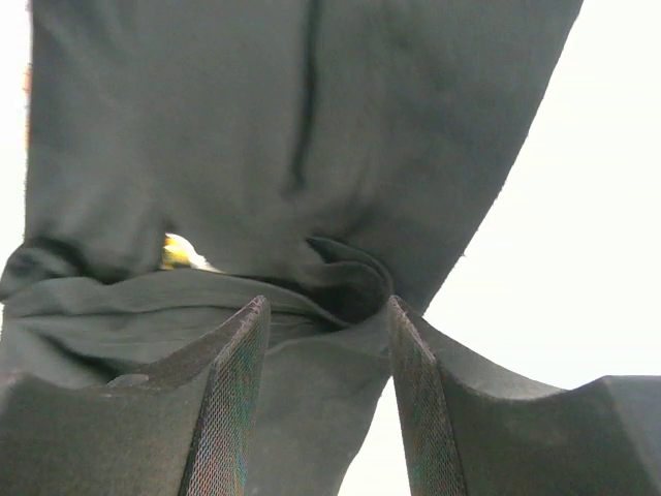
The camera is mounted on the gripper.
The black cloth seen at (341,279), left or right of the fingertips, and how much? To be in line with the black cloth seen at (341,279), the fingertips should slide 0.7 centimeters to the right.
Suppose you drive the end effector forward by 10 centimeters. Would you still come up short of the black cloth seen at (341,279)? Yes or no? No
